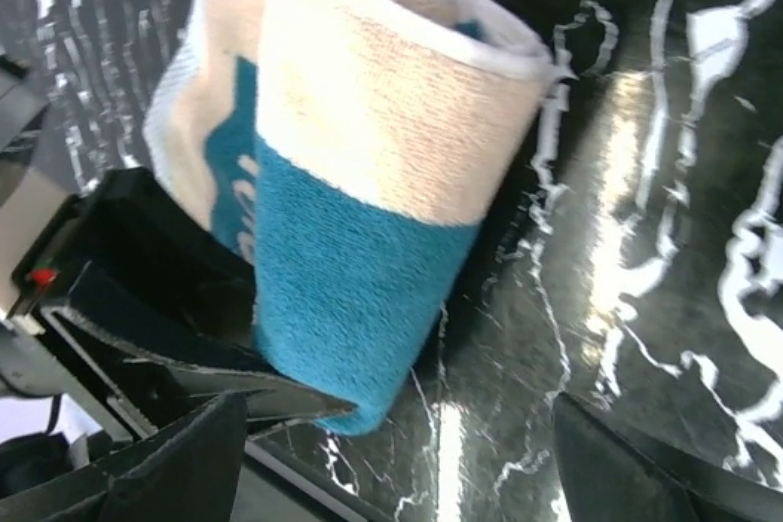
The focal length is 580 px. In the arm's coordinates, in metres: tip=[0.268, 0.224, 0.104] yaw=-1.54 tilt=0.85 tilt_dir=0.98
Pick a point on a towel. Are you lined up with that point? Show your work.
Towel: pixel (340, 115)
Going straight down, the gripper lands at: (573, 303)
Error right in the image: about -0.041 m
Error up in the image: about 0.066 m
Image right, in the arm's axes = (cos(yaw), sin(yaw)) = (cos(-1.54), sin(-1.54)) = (0.031, -1.000)
Image up, in the arm's axes = (-sin(yaw), cos(yaw)) = (1.000, 0.031)
Move = error right * image right + error up * image up = -0.041 * (0.031, -1.000) + 0.066 * (1.000, 0.031) = (0.065, 0.043) m
Goal = tip + move = (0.268, 0.224) + (0.065, 0.043) = (0.333, 0.267) m
Length of the move = sqrt(0.065^2 + 0.043^2) = 0.078 m
Lined up (within 0.02 m)? 0.078 >= 0.02, so no
